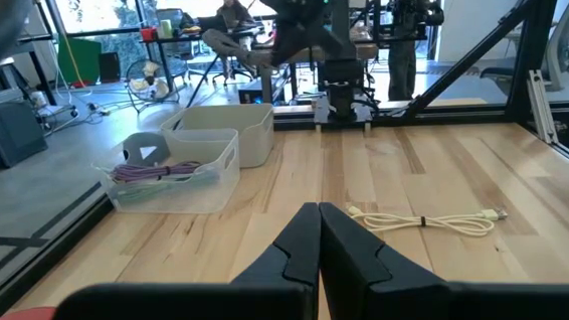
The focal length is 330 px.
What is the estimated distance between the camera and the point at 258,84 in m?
2.691

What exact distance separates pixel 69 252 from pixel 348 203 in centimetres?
37.7

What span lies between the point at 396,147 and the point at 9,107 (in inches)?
136.03

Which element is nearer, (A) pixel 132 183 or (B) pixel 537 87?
(A) pixel 132 183

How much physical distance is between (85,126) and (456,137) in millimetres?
3996

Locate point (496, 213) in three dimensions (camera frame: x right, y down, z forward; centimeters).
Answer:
(27.0, 6.9, 40.7)

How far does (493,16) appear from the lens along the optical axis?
146.30 inches

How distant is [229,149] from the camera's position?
19.34 inches

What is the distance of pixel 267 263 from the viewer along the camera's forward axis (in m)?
0.065

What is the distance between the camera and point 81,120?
3.761 meters

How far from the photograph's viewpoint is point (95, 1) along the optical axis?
4.081 metres

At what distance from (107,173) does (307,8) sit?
38.4 centimetres

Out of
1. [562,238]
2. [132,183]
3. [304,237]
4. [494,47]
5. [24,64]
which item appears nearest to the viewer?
[304,237]

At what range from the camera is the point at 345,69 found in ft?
2.194

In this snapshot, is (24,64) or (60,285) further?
(24,64)

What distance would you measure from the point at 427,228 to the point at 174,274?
12.07 inches

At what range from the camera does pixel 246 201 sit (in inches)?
19.43

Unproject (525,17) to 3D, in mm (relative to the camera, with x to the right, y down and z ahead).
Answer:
(437, -258, 580)

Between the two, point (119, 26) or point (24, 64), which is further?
point (119, 26)

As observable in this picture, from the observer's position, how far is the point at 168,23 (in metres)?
3.573

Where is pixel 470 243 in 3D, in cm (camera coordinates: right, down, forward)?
(21.5, 9.6, 36.8)

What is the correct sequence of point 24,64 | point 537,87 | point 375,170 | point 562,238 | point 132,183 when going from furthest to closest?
point 24,64 > point 537,87 > point 375,170 > point 132,183 > point 562,238

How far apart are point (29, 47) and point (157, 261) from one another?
13.779 ft
